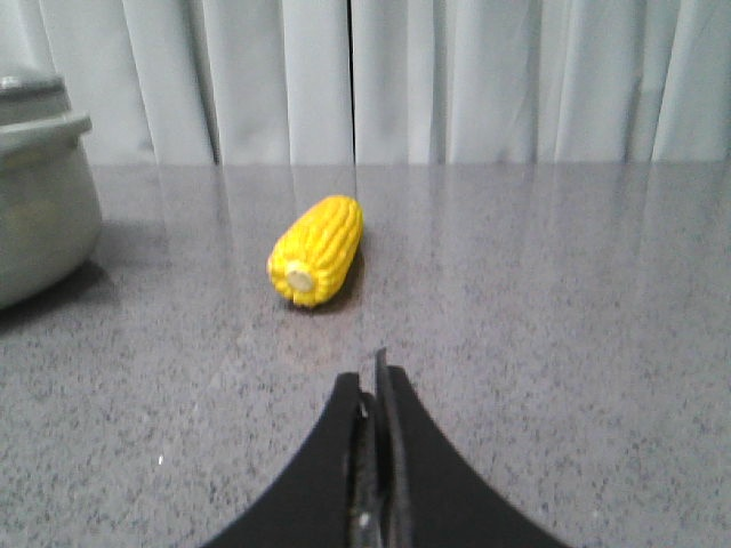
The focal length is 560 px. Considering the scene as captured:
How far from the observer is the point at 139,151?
2.660 feet

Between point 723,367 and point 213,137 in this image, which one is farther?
point 213,137

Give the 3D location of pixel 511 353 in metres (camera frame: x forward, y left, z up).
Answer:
(0.320, -0.085, -0.053)

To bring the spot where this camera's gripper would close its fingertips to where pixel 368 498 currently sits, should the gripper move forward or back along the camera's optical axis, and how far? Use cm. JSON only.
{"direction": "back", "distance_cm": 2.6}

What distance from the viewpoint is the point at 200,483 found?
9.29 inches

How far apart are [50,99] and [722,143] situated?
0.75 m

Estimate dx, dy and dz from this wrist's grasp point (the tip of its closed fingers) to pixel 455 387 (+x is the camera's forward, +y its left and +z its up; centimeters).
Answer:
(17.4, -4.5, -3.4)

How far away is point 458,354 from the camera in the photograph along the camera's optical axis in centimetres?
32.1

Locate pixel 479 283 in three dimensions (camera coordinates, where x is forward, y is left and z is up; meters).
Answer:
(0.408, -0.085, -0.017)

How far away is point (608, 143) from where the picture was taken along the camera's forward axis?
73.6 centimetres

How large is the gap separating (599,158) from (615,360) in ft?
1.66

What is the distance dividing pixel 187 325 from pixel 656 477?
0.27 metres

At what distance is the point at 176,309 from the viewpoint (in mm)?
385

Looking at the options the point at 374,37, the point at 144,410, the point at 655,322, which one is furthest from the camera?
the point at 374,37

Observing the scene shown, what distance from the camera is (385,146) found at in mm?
775

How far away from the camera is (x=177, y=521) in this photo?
21.9cm

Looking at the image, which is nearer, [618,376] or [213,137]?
[618,376]

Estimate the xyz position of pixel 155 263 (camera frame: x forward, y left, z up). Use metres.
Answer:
(0.467, 0.170, -0.002)

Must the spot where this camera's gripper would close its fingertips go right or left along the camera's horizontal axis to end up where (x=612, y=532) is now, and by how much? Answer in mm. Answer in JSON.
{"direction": "right", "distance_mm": 88}

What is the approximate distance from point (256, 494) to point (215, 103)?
0.64 m

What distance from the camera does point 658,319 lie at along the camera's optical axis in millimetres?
350

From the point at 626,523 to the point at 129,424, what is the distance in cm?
22.0

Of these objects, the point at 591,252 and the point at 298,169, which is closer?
the point at 591,252

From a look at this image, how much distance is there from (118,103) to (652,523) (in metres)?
0.79

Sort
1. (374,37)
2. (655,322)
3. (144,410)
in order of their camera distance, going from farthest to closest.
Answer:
(374,37)
(655,322)
(144,410)

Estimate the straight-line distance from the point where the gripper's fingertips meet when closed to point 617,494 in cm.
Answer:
15.6

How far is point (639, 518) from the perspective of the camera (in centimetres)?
21.1
